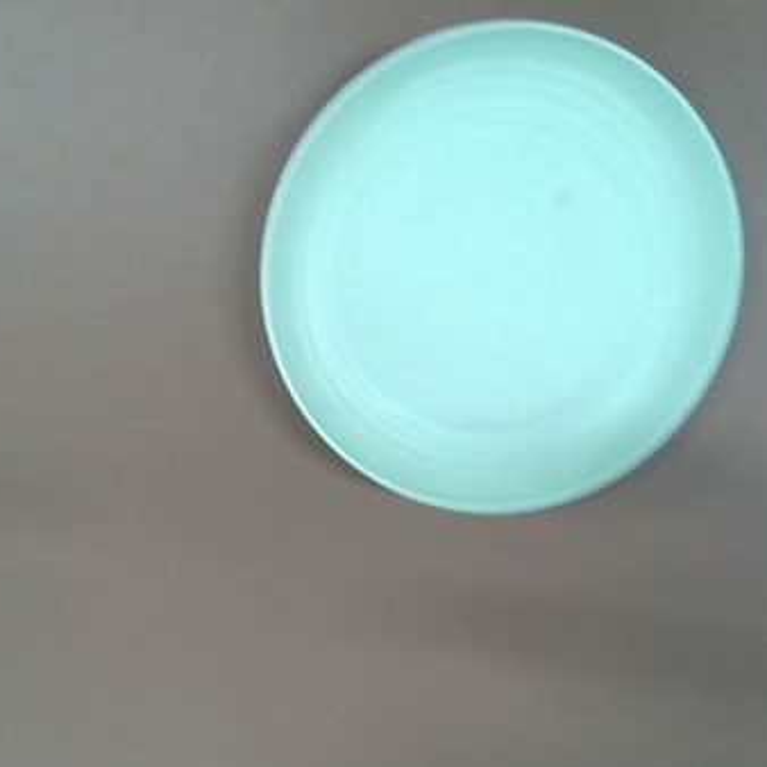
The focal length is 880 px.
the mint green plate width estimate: 226 mm
